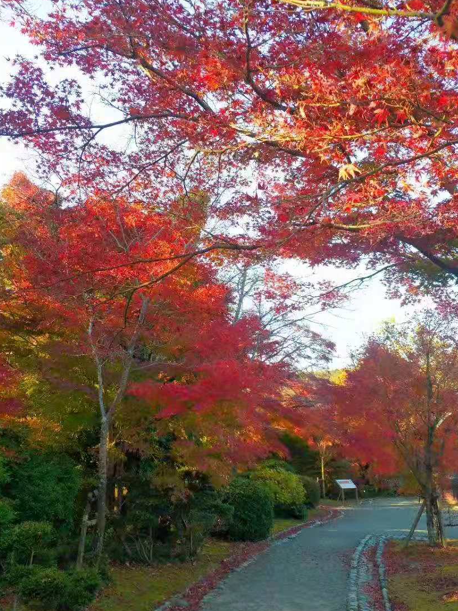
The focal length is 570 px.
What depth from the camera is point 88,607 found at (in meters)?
7.93

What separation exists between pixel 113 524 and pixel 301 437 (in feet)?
64.8

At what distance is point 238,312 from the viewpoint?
62.4ft

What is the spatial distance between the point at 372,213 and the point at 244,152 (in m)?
1.84

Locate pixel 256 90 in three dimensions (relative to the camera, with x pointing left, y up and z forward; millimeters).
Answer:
(-254, 2003, 5230)

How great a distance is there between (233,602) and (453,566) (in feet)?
15.6

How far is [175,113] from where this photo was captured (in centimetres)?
601

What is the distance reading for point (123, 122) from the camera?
5786mm

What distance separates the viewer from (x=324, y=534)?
58.7 ft

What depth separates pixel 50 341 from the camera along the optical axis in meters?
10.1

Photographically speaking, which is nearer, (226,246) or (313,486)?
(226,246)

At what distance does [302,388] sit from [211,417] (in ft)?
41.7

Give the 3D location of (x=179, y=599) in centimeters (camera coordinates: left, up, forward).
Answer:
(78, -463, 913)

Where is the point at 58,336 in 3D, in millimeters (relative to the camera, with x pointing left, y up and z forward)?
(3082, -553, 10297)

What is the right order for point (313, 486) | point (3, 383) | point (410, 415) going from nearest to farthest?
point (3, 383)
point (410, 415)
point (313, 486)

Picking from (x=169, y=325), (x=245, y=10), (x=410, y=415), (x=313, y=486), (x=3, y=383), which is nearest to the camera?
(x=245, y=10)

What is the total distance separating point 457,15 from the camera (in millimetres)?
4016

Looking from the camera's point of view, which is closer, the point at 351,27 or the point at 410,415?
the point at 351,27

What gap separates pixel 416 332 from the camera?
1438 centimetres

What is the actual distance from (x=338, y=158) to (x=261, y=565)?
31.1ft

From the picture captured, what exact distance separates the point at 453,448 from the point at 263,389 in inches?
210

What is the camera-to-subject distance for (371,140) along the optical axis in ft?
18.6

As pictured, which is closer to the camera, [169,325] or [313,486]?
[169,325]
